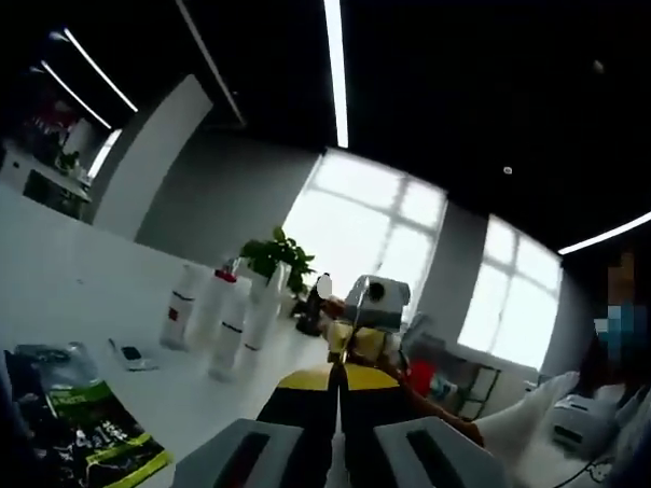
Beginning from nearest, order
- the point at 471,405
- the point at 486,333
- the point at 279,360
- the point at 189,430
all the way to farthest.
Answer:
1. the point at 189,430
2. the point at 279,360
3. the point at 471,405
4. the point at 486,333

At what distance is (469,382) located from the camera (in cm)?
188.9

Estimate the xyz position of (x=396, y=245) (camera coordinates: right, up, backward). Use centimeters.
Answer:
(78.9, -0.7, -247.4)

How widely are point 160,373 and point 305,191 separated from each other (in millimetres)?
2550

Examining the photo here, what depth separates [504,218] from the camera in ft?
8.186

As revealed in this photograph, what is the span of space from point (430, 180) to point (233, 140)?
2.696 metres

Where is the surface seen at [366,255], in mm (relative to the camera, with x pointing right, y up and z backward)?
(448, -127, -2440)

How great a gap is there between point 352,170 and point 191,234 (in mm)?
2104

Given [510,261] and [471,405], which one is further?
[510,261]

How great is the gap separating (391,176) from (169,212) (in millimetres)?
2895

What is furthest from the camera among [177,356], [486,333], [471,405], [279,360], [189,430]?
[486,333]

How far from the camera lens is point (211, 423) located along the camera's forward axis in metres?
0.150

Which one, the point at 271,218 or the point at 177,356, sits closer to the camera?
the point at 177,356

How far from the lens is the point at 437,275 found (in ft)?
7.706

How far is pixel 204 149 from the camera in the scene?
2.714 m

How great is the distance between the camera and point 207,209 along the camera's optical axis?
248.0 centimetres

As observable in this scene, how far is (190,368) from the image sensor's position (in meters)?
0.227

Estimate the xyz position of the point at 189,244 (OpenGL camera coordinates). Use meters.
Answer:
(-1.630, 0.025, -2.381)

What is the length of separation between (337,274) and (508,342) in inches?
98.38

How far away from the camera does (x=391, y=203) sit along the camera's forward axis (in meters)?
2.587

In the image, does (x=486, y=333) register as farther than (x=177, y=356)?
Yes

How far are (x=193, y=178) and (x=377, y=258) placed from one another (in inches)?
100.64

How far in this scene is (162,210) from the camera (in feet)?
8.136
